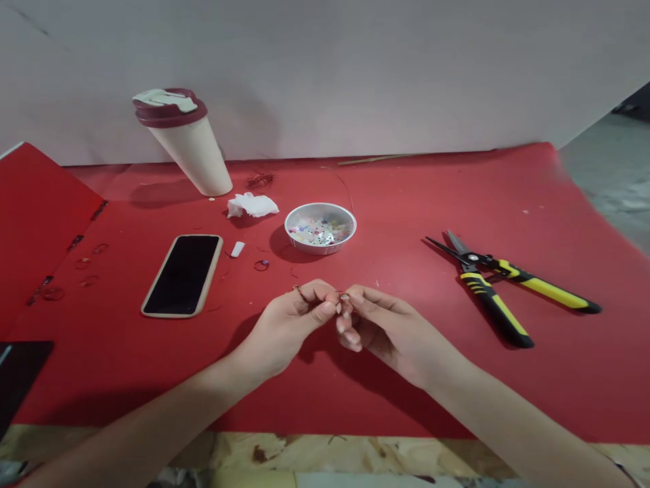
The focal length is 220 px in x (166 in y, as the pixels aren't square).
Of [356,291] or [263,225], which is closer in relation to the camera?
[356,291]

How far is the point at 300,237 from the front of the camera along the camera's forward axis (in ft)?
1.11

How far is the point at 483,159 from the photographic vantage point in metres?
0.50

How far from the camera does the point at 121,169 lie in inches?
16.31

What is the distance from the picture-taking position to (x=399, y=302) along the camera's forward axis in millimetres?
217

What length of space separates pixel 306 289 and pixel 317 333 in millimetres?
102

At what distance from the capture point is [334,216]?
1.205 feet

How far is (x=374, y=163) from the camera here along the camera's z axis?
0.49 m

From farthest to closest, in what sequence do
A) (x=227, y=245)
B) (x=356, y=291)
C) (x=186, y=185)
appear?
(x=186, y=185) → (x=227, y=245) → (x=356, y=291)

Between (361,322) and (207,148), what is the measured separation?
370 mm

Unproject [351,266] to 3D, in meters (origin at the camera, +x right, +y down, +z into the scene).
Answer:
(0.035, 0.042, 0.324)

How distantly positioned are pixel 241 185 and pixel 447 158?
0.44 m

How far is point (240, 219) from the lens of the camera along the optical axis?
0.36m

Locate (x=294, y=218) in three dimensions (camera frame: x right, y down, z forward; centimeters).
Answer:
(-5.2, -5.5, 35.2)

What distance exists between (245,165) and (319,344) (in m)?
0.48

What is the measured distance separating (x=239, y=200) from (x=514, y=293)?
418mm

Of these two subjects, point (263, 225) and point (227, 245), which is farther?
point (263, 225)

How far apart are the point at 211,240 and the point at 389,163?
418mm

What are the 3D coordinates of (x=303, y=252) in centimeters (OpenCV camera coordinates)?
(-3.5, 1.6, 33.1)

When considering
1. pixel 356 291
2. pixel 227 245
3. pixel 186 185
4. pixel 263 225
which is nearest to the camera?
pixel 356 291

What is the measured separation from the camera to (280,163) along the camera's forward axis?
1.553 ft

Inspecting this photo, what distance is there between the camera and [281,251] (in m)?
0.33

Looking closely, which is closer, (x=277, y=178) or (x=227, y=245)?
(x=227, y=245)
